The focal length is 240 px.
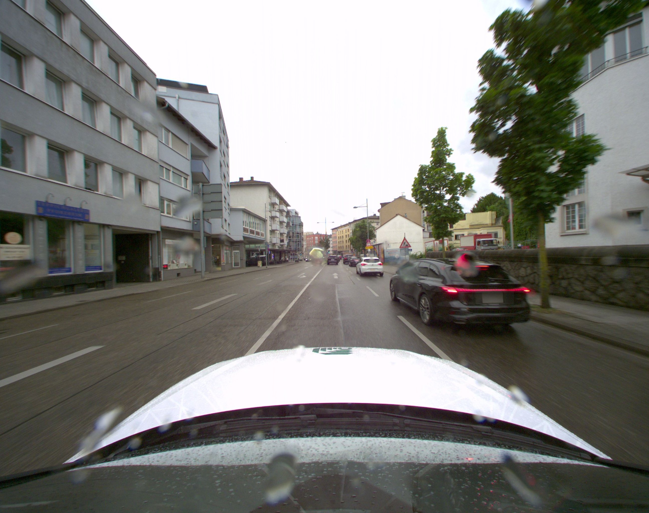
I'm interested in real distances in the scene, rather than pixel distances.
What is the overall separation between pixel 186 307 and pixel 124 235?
14458 millimetres

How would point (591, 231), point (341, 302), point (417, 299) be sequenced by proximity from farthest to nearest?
1. point (591, 231)
2. point (341, 302)
3. point (417, 299)

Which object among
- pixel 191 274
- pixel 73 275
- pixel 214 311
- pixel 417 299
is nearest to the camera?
pixel 417 299

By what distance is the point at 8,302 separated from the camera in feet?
31.3

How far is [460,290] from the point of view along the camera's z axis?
14.6ft

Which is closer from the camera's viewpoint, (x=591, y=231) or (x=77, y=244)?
(x=77, y=244)

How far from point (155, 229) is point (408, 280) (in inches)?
713

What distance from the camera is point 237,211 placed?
36072mm

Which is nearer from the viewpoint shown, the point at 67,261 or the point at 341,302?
the point at 341,302

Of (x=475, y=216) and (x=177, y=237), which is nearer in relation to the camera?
(x=177, y=237)

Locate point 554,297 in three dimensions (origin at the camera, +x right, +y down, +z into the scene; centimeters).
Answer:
(700, 129, 752)

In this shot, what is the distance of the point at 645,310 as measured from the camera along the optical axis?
555 centimetres

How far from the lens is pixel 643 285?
5612 mm

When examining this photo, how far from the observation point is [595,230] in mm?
15134

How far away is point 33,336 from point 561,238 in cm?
2621

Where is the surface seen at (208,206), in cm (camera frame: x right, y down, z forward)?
(-1003, -399, 2016)

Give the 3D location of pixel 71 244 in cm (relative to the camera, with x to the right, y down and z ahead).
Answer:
(-1268, -53, 1194)

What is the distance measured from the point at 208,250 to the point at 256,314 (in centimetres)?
2152

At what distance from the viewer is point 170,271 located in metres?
19.0

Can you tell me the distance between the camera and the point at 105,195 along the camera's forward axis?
13.5 metres

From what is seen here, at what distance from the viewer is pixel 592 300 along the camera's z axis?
672 cm

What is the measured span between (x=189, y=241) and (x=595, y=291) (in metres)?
25.0

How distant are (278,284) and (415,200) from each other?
8473 mm
